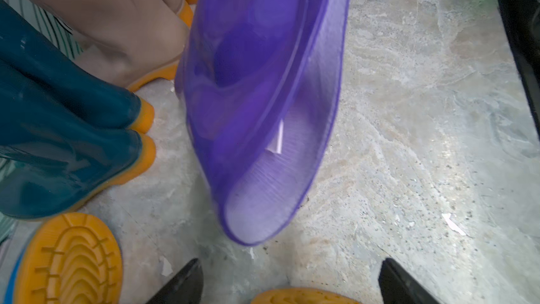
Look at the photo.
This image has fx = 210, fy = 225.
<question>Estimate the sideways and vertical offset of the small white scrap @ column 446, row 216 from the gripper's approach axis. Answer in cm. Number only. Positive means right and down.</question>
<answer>[14.6, 5.9]</answer>
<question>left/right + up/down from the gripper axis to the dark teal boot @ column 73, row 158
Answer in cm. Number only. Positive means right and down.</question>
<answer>[-24.1, 3.2]</answer>
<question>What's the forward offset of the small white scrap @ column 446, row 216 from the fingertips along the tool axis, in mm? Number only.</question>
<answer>88</answer>
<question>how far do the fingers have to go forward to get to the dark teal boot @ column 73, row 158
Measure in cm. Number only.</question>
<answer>14.3</answer>
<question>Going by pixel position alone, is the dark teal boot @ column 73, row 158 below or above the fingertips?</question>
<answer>above</answer>
